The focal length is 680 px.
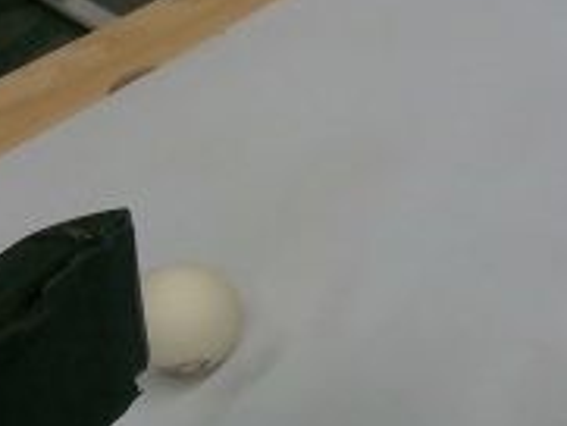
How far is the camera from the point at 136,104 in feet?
1.267

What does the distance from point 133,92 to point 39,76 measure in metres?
0.093

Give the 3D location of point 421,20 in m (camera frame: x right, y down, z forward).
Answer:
(0.086, -0.120, 0.417)

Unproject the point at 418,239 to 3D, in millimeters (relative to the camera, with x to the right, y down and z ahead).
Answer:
(58, 11, 289)

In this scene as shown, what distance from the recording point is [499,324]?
0.253 metres

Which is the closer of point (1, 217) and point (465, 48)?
point (1, 217)

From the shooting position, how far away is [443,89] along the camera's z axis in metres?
0.364

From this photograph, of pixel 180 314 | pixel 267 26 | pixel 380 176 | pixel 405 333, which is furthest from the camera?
pixel 267 26

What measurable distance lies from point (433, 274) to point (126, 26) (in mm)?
311

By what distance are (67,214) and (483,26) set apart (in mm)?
257

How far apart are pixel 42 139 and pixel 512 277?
9.66 inches

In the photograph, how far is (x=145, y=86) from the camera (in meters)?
0.399

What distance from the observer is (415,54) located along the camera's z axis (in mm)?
389

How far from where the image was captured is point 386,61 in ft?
1.277

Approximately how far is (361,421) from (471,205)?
0.377ft

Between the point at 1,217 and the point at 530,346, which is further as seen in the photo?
the point at 1,217

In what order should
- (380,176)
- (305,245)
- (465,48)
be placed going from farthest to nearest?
(465,48)
(380,176)
(305,245)

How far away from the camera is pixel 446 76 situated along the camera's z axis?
371 mm

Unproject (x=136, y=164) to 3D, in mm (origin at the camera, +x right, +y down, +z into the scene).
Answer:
(-69, -24, 350)

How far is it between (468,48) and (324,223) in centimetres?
16.0

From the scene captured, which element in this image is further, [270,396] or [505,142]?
[505,142]

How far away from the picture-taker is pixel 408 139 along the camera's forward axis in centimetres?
33.7

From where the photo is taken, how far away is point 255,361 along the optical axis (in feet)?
0.846
